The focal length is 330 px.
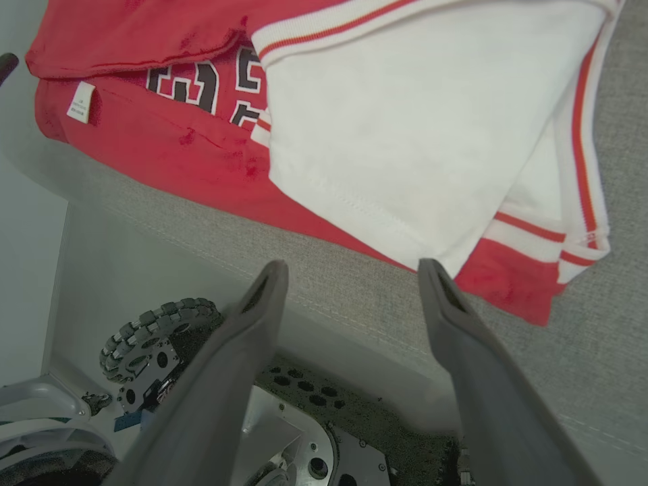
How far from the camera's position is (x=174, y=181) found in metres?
0.24

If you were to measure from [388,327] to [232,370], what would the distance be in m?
0.13

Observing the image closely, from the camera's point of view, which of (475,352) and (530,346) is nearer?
(475,352)

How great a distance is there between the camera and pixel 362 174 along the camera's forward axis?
155mm

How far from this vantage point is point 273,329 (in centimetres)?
9.0

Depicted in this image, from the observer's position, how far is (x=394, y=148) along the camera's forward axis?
0.15 meters

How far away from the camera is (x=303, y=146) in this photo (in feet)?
0.51

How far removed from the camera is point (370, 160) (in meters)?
0.15

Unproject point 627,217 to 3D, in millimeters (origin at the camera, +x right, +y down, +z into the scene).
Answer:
(122, -10, 126)

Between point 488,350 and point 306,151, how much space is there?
4.56 inches

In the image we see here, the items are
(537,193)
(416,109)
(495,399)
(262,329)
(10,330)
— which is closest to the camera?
(495,399)

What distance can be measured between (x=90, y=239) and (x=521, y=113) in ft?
3.26

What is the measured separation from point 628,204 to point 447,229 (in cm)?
7.2

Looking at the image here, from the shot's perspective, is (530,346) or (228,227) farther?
(228,227)

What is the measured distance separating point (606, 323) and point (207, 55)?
0.26 meters

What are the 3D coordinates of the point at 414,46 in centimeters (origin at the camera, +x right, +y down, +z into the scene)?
(3.9, -8.6, 14.2)

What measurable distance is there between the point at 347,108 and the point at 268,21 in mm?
58

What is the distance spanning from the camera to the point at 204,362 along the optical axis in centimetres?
7.2

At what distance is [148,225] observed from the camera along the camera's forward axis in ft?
0.95

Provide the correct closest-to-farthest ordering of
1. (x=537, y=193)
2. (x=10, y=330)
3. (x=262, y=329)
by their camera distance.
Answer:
(x=262, y=329) < (x=537, y=193) < (x=10, y=330)

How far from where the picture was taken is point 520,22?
0.13 m

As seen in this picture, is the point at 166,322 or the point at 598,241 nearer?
the point at 598,241

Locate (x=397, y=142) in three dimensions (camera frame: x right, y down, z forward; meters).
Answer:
(0.033, -0.046, 0.150)
